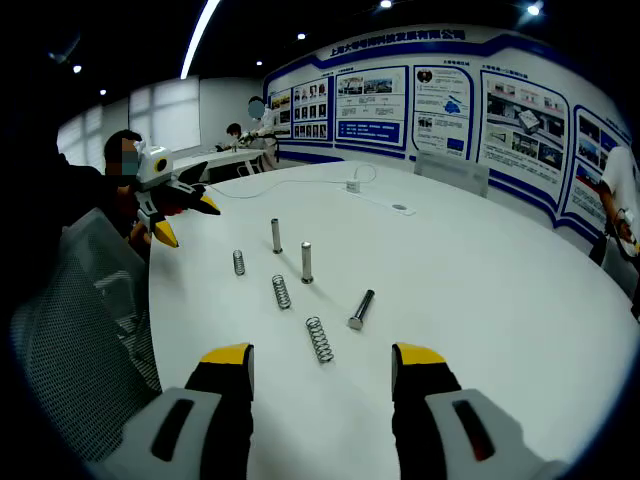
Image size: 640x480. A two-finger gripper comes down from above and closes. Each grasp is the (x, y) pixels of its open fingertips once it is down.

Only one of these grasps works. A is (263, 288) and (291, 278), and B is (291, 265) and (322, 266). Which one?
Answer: B

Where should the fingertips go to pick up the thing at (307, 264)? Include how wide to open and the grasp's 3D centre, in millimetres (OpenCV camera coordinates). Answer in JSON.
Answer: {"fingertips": [[292, 264], [321, 264]], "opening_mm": 38, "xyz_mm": [-22, 22, 272]}

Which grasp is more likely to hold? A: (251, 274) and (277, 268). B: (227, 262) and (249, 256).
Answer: B

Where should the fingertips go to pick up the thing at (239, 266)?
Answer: [[228, 266], [250, 261]]

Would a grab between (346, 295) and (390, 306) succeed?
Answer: Yes

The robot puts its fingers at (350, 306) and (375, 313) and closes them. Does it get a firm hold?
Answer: Yes

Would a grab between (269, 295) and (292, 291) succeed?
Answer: Yes

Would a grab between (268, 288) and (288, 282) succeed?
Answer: Yes

